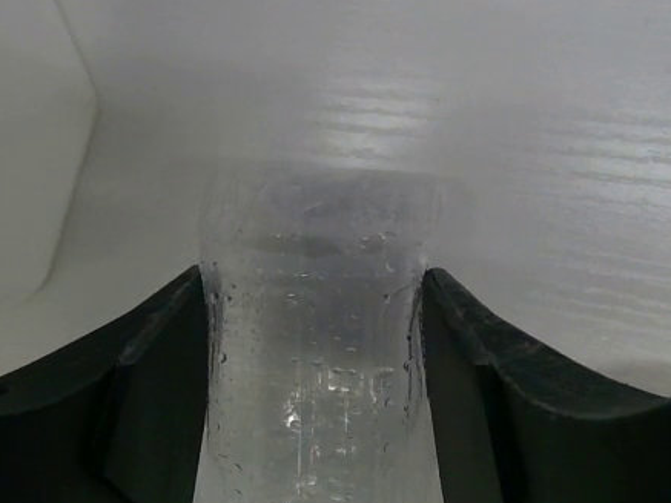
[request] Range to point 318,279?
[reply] The photo places point 318,279 at a depth of 16.4 cm.
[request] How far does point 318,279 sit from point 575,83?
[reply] Taking depth into account, point 575,83 and point 318,279 are 8.7 cm apart.
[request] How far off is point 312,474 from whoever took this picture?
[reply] From the look of it, point 312,474 is 16.7 cm from the camera.
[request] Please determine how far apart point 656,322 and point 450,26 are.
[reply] The direct distance between point 656,322 and point 450,26 works out to 9.8 cm.
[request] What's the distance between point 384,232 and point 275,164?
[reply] distance from point 384,232 to point 275,164 is roughly 3.8 cm
